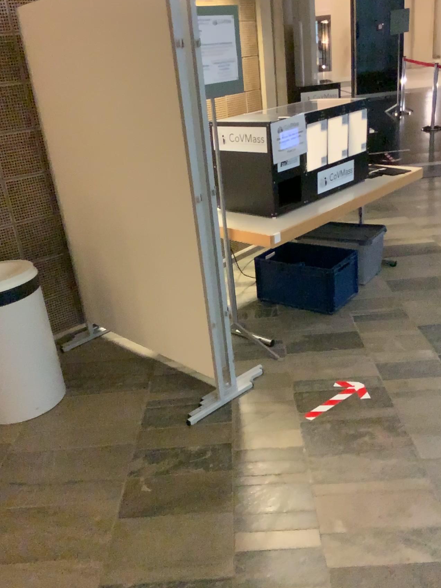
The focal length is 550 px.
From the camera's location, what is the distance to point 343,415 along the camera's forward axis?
256 cm

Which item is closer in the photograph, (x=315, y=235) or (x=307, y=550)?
(x=307, y=550)

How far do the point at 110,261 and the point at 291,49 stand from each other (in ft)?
9.82

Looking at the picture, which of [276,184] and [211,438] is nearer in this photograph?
[211,438]

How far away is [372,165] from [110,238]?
2058 millimetres

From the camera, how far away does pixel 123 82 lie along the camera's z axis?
2.39m

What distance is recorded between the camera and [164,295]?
2.78 metres

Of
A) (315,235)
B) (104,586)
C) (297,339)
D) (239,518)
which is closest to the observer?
(104,586)

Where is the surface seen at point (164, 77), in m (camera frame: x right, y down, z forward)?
(-0.23, -0.87, 2.21)

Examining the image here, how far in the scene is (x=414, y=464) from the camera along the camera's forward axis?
7.22ft

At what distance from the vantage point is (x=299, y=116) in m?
3.18

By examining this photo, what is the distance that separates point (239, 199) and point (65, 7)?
1.30m

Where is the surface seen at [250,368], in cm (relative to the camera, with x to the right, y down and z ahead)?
(16, 40, 299)

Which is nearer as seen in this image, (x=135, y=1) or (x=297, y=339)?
(x=135, y=1)

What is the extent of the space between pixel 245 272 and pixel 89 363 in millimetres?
1224

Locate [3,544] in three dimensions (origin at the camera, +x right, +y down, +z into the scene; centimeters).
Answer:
(-81, 94, 206)

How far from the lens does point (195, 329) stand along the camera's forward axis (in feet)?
8.75

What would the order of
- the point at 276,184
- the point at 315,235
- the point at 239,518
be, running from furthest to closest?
the point at 315,235 → the point at 276,184 → the point at 239,518

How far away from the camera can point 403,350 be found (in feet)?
9.93

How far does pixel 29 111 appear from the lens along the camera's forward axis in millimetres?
3119

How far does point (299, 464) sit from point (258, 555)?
19.1 inches

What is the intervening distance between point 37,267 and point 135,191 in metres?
1.09

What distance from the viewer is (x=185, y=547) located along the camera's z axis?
1.95 metres
